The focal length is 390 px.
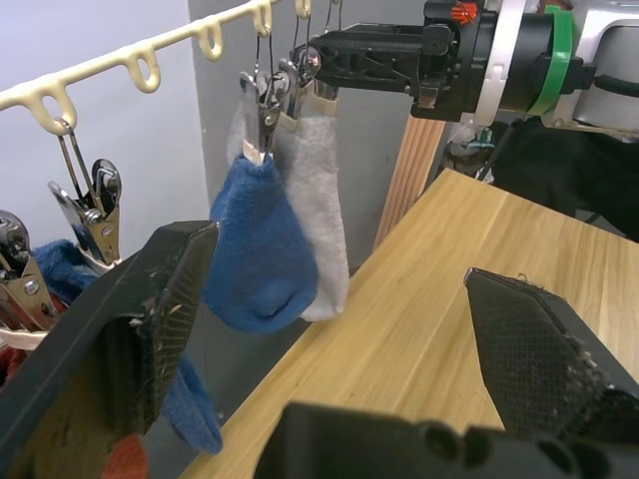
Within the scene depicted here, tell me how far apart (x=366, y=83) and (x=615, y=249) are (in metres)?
0.511

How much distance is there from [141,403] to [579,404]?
0.249 feet

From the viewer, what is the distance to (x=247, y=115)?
0.641ft

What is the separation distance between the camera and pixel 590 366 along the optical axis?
0.065 metres

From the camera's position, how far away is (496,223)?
54.1 cm

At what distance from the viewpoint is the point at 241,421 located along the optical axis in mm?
310

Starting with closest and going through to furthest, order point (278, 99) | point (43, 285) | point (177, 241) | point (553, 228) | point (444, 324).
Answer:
point (177, 241) → point (43, 285) → point (278, 99) → point (444, 324) → point (553, 228)

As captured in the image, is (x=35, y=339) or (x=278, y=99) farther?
(x=278, y=99)

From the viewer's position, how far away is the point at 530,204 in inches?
23.20

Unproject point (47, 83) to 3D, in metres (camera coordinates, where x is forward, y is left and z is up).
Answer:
(0.117, 0.083, 0.047)

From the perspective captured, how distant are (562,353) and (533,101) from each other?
0.523ft

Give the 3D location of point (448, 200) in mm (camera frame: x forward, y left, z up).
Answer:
(570, -185, 56)

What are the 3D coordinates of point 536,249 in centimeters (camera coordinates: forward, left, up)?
(50.9, -28.1, -1.5)

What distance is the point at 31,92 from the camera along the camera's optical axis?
11.4 centimetres

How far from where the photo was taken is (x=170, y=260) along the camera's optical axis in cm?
7.3

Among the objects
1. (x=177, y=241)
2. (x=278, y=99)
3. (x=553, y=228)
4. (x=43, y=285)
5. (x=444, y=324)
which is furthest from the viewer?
(x=553, y=228)

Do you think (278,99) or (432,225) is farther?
(432,225)

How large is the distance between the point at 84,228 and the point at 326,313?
20.0 cm

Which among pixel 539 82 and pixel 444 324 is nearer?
pixel 539 82

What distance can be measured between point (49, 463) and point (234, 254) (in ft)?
0.602

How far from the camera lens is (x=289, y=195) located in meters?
0.249

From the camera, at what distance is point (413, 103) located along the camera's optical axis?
0.207 metres

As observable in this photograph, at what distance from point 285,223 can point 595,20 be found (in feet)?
0.597
